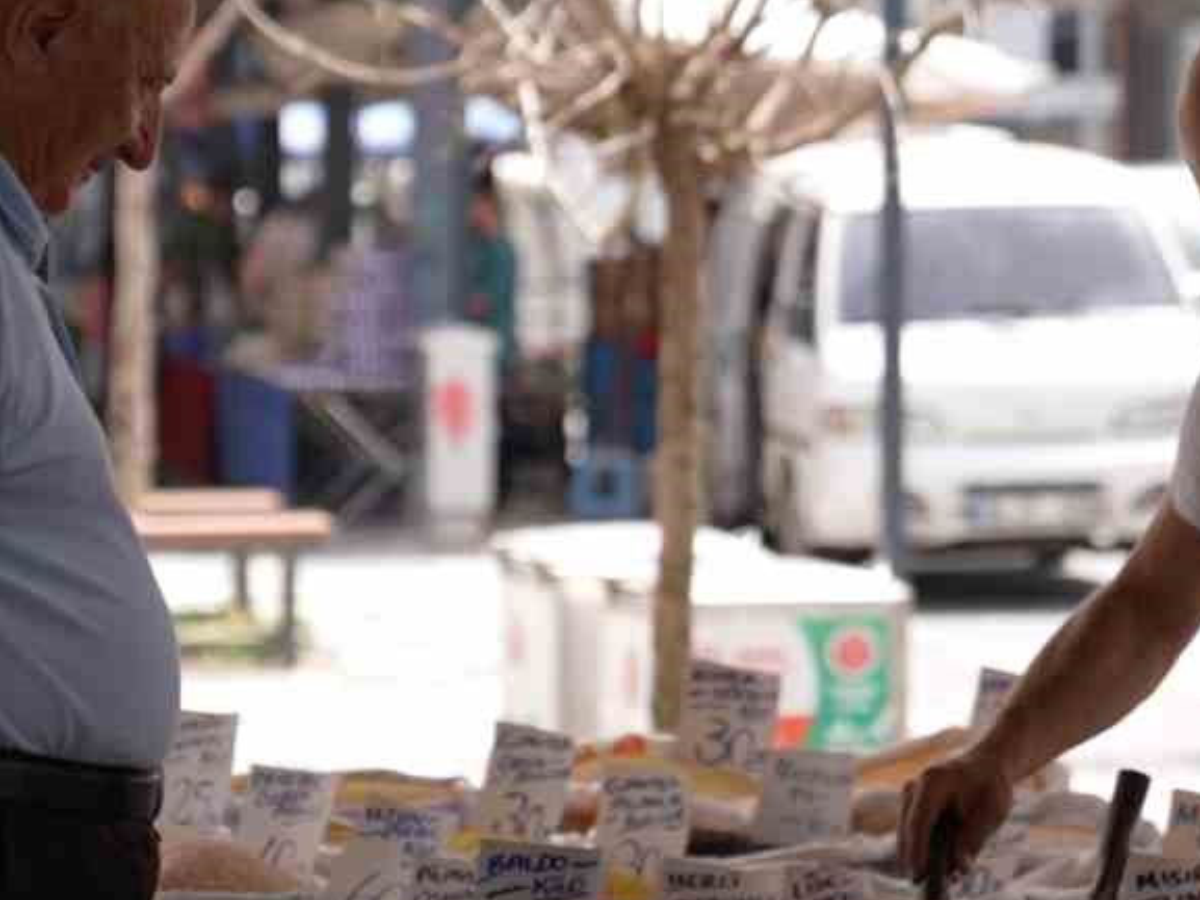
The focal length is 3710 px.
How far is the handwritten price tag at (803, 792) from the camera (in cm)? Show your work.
Endpoints: (756, 797), (855, 797)
Real span ≈ 11.9 cm
Span in the image = 855 − 756 = 99 px
Depth = focal length × real span / span in the image = 3710 × 11.9 / 99 = 445.9 cm
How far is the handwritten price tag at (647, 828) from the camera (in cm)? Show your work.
Endpoints: (644, 768), (644, 889)
Real span ≈ 13.7 cm
Span in the image = 889 − 768 = 121 px
Depth = focal length × real span / span in the image = 3710 × 13.7 / 121 = 420.1 cm
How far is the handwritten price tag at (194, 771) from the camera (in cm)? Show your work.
Endpoints: (203, 711), (194, 833)
Real span ≈ 14.1 cm
Span in the image = √((203 − 194)² + (833 − 711)²) = 122 px
Depth = focal length × real span / span in the image = 3710 × 14.1 / 122 = 428.8 cm
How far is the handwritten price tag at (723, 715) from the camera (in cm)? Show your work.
Endpoints: (729, 663), (729, 773)
Real span ≈ 14.2 cm
Span in the image = 773 − 663 = 110 px
Depth = focal length × real span / span in the image = 3710 × 14.2 / 110 = 478.9 cm
